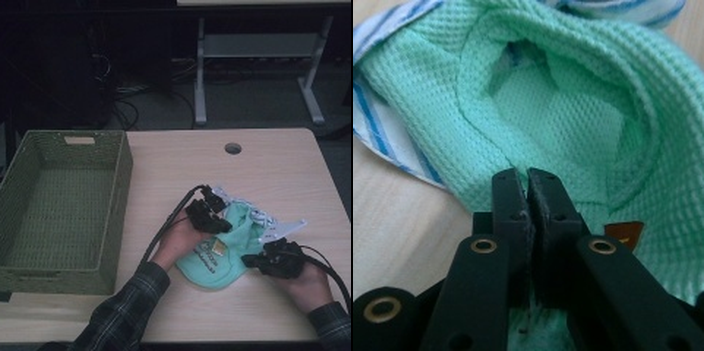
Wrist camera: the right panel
For this image, determine the depth of the green fabric near (669, 146). (in meters) Answer in JSON. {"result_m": 0.095}
How far into the scene is point (531, 76), counting from the camera in meters? Answer in JSON. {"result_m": 0.118}
Camera distance of point (665, 252) in meters? Answer in JSON. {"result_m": 0.095}
Let me know the depth of point (372, 25). (in meters) Answer in JSON. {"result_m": 0.095}
